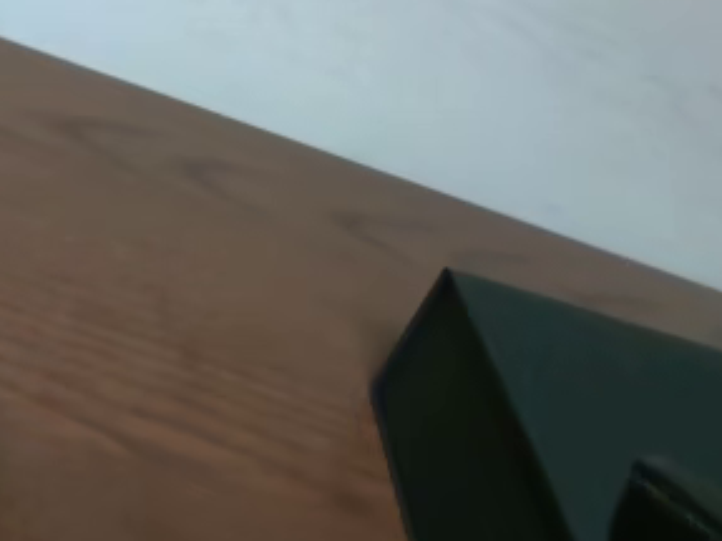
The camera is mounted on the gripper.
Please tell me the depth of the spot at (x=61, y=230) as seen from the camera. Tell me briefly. It's 40.6 cm away.
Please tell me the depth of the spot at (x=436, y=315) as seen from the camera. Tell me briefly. It's 38.1 cm away.
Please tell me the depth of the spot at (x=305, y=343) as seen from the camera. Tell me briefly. It's 43.1 cm away.
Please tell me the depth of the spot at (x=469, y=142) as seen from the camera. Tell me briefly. It's 68.2 cm away.
